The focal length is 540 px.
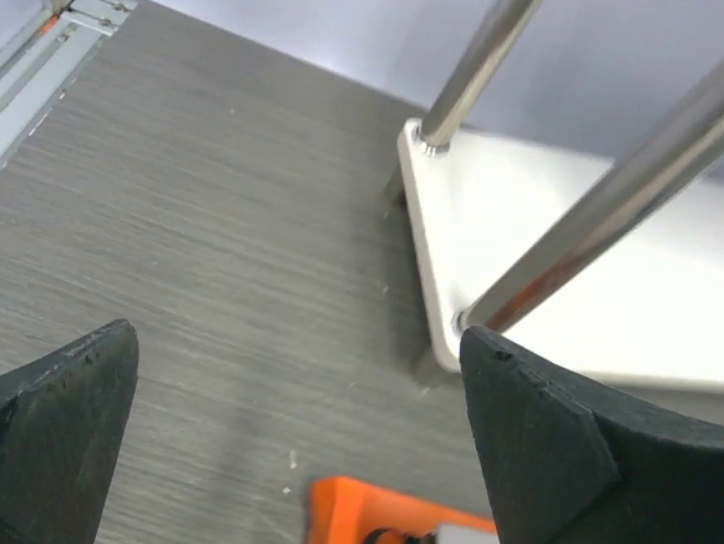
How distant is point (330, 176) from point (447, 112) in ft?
0.366

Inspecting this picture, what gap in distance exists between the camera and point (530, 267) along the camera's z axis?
0.270m

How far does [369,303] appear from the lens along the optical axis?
391mm

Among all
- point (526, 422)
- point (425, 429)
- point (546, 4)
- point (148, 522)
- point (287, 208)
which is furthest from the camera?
point (546, 4)

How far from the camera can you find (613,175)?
0.227m

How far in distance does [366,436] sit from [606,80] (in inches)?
16.06

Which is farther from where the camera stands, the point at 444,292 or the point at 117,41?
the point at 117,41

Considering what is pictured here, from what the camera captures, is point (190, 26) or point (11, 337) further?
point (190, 26)

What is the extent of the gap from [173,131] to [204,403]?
0.223 m

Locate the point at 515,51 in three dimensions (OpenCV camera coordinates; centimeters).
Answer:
(14.1, -20.5, 51.6)

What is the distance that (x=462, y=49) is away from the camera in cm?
51.7

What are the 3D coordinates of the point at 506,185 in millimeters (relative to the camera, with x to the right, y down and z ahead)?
(107, -65, 415)

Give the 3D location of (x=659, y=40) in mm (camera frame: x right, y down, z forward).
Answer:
(259, -203, 496)

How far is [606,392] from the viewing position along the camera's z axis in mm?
99

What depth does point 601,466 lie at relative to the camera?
8.2cm

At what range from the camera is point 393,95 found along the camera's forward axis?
1.774ft

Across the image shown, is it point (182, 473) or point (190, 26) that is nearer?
point (182, 473)

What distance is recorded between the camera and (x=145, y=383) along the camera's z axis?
0.302 metres

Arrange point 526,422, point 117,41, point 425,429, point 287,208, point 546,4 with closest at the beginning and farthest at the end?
point 526,422 → point 425,429 → point 287,208 → point 117,41 → point 546,4

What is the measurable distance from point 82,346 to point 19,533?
0.044m

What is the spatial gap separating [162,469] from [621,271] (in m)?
0.335

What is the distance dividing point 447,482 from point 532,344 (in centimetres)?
9.9

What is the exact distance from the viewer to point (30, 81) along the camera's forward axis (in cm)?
39.5
